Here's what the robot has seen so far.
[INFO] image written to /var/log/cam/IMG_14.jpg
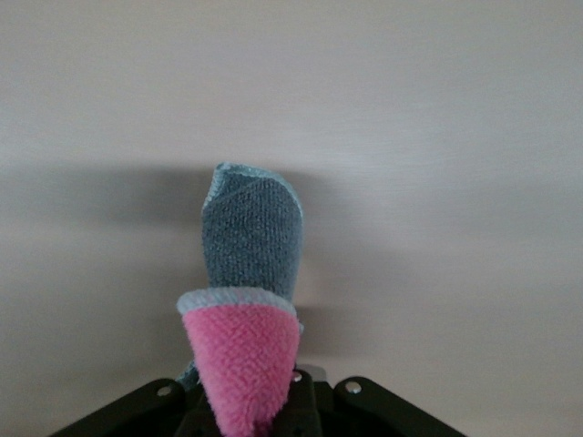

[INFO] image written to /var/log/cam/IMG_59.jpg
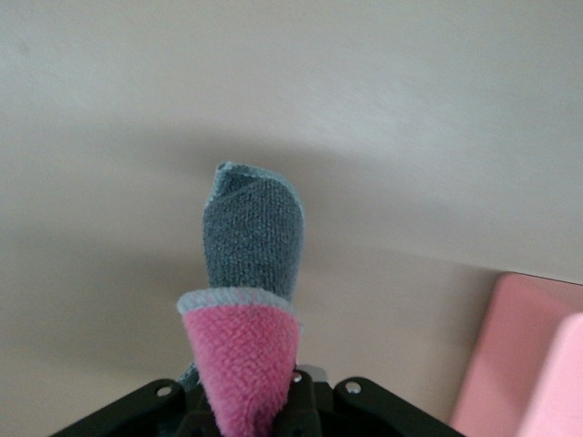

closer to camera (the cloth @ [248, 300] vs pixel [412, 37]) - the cloth @ [248, 300]
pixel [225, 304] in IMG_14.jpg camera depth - 0.108 m
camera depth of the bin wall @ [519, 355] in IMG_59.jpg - 0.251 m
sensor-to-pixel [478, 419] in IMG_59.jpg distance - 0.288 m
